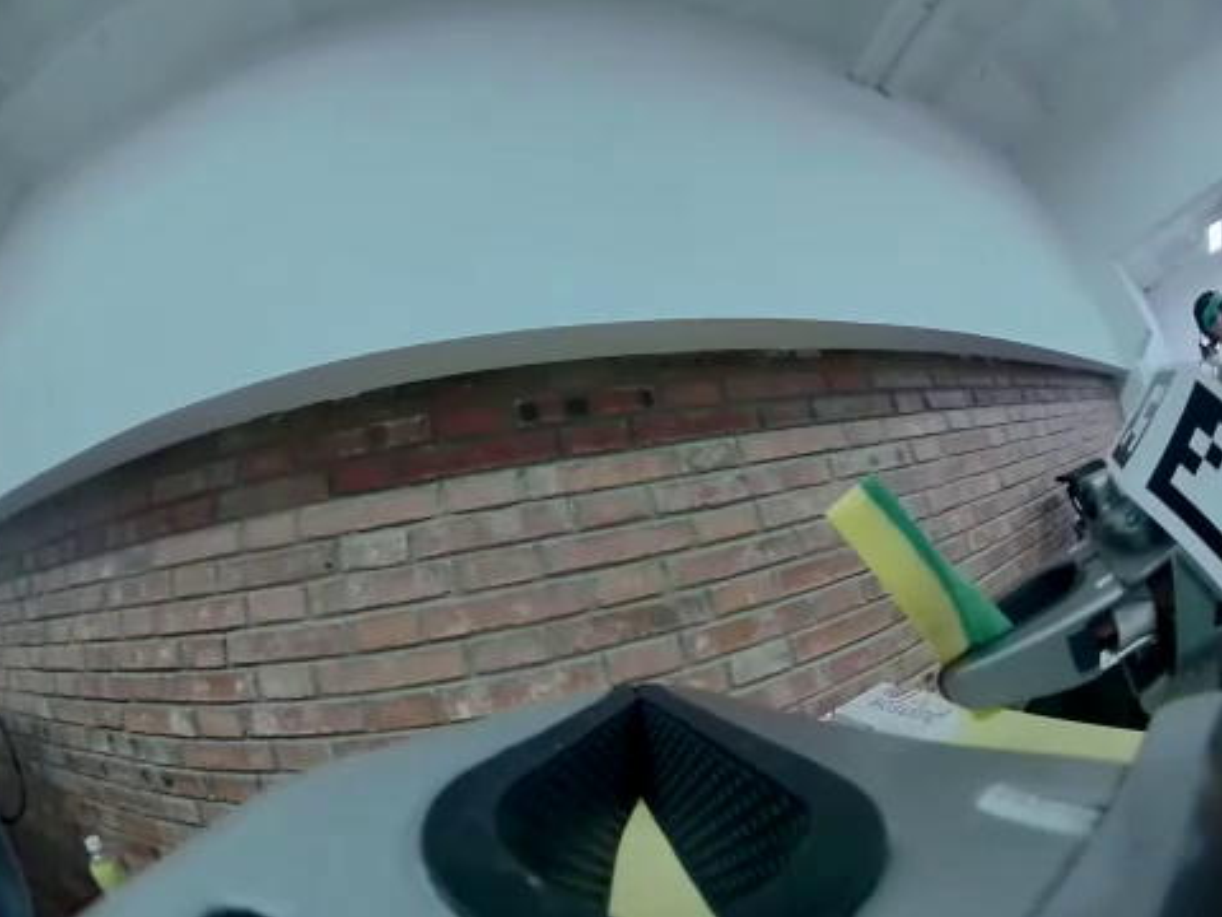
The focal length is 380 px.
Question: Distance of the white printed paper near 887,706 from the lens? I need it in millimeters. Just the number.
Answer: 505

